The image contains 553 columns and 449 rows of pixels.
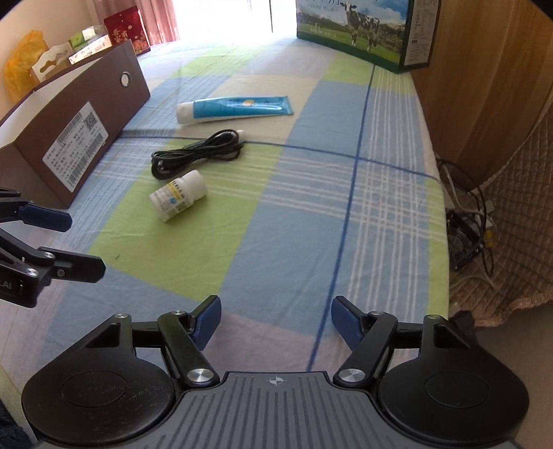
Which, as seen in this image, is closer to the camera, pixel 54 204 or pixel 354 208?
pixel 354 208

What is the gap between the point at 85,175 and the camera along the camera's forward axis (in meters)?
0.255

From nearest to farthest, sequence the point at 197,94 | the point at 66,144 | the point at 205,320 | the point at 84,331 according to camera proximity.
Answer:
the point at 205,320 → the point at 84,331 → the point at 66,144 → the point at 197,94

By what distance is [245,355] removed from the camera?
15.1 cm

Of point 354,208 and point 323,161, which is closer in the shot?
point 354,208

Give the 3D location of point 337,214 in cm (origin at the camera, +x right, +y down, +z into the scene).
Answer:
(5.1, -1.9, 20.2)

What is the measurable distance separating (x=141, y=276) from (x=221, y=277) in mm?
68

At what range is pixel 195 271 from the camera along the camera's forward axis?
185 millimetres

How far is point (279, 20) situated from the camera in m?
1.178

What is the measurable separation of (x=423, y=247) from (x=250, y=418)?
0.187 meters

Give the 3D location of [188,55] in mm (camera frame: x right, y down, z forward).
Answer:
(-193, -415, 453)

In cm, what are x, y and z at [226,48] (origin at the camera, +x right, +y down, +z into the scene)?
(-10.3, -41.2, 44.4)

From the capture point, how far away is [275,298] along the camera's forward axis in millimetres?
170

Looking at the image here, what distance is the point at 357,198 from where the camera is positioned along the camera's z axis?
0.688 feet

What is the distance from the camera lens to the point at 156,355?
0.446ft

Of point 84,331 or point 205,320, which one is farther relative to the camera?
point 84,331

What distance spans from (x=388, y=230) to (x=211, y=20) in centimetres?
183.4

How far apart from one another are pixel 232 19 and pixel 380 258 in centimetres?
182.1

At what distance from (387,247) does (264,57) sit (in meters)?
0.414

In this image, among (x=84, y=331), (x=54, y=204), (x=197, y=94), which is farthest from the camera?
(x=197, y=94)

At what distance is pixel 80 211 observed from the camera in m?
0.231

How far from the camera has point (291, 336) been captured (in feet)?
0.510

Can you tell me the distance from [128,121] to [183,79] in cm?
13.4
